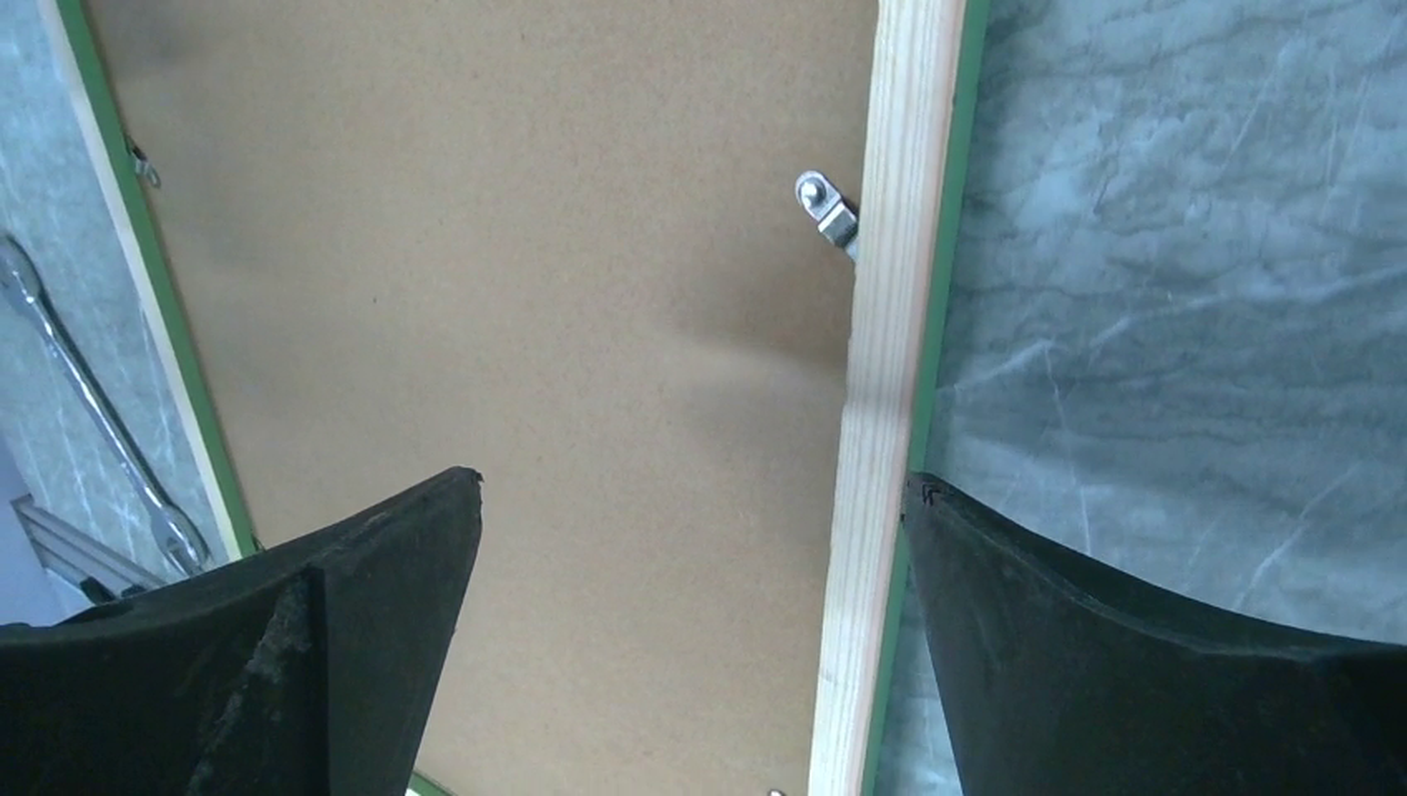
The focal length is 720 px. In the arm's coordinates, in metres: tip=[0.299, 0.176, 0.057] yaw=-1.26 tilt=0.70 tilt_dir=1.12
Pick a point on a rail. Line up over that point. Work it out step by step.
Rail: at (888, 249)
Where the gripper would land: (769, 422)
Offset right in the picture: about 0.026 m
Offset up in the picture: about 0.046 m
Picture right, in the arm's axes = (cos(yaw), sin(yaw)) = (cos(-1.26), sin(-1.26)) = (0.306, -0.952)
Picture up, in the arm's axes = (-sin(yaw), cos(yaw)) = (0.952, 0.306)
Move = offset right * picture right + offset up * picture up = 0.026 * (0.306, -0.952) + 0.046 * (0.952, 0.306) = (0.052, -0.011) m
Target = tip + move = (0.299, 0.176) + (0.052, -0.011) = (0.351, 0.165) m
Distance to move = sqrt(0.052^2 + (-0.011)^2) = 0.053 m
Lined up already (within 0.02 m)? 0.053 >= 0.02, so no
